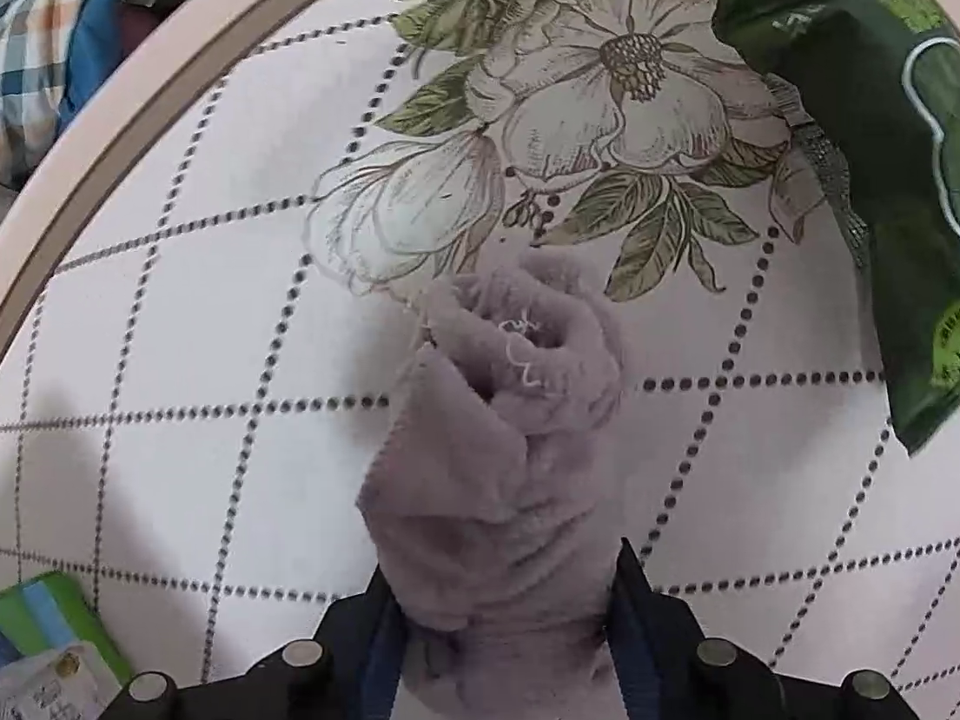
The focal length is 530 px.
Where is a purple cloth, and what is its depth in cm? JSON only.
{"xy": [501, 447], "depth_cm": 8.1}
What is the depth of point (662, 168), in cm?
11.3
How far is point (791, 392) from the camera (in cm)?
11.7
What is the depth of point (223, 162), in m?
0.121
